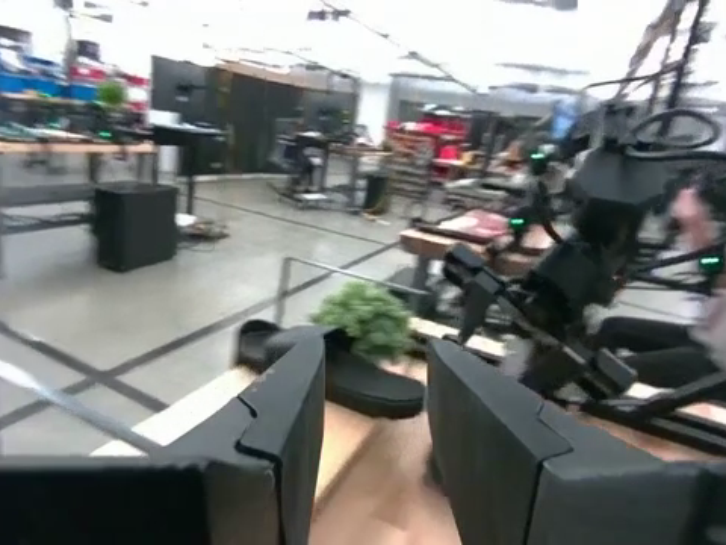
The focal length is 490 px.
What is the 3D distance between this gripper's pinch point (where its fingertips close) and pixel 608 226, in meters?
0.38

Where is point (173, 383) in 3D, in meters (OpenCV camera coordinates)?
(-0.863, 0.505, 2.176)

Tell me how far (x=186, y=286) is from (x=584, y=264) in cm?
321.7

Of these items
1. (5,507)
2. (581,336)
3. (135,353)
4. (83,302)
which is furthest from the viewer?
(83,302)

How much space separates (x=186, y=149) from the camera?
169.97 inches

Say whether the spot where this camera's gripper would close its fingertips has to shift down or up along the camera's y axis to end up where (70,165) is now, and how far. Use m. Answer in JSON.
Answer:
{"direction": "up", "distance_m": 0.790}

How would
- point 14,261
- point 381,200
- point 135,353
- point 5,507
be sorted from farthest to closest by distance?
point 381,200
point 14,261
point 135,353
point 5,507

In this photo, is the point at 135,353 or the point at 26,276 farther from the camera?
the point at 26,276

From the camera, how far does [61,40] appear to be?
12.455ft

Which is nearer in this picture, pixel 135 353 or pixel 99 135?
pixel 135 353

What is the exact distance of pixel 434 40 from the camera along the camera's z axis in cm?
503.0

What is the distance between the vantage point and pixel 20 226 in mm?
3153

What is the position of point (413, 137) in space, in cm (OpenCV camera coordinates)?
(53.7, -145.1, 530.1)

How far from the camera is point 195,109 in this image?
424.1 centimetres

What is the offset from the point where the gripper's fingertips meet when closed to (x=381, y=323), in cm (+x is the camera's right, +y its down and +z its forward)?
(2.1, 5.2, 58.8)

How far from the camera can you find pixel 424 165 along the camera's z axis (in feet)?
17.51

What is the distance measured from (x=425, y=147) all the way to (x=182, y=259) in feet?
9.29

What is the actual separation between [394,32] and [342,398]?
5.25 m

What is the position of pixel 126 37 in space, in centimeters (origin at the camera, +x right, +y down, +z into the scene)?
(-218.4, -217.0, 439.6)

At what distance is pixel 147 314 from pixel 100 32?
3.02 m

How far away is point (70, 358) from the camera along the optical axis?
223.9 centimetres

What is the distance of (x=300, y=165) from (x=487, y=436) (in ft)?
19.15

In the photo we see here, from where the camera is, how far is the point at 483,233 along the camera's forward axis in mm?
1985

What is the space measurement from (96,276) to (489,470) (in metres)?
3.69

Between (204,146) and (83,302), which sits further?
(204,146)

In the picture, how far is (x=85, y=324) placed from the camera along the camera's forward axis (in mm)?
2573

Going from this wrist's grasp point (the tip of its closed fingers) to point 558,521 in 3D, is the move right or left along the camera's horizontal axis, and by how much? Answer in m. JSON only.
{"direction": "right", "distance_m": 0.017}
